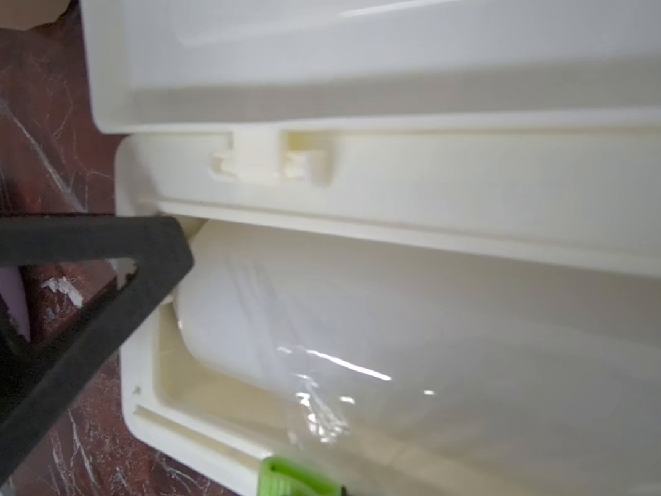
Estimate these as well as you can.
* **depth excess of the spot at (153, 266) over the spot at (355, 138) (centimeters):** 3.6
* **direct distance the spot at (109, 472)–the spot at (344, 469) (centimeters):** 27.1
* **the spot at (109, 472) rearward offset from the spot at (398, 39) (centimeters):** 21.1
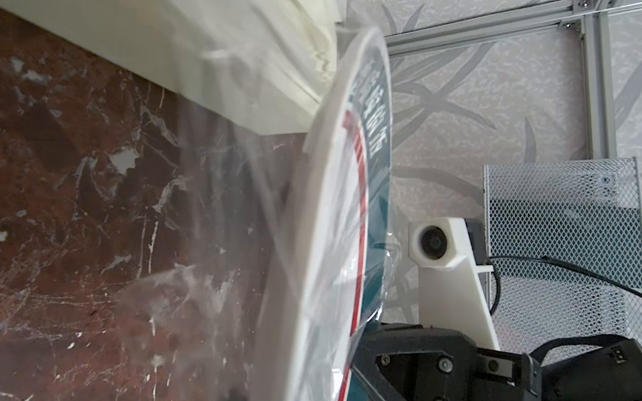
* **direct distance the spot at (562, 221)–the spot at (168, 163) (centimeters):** 59.0
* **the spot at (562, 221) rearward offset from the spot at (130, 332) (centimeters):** 40.7
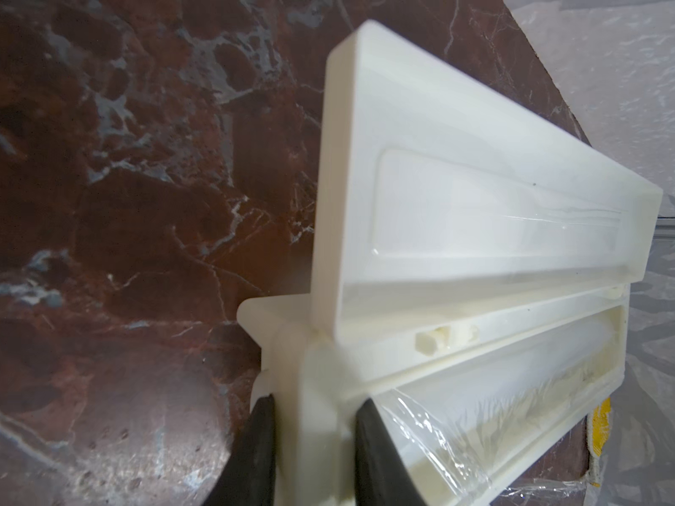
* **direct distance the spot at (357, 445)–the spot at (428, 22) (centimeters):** 24.3
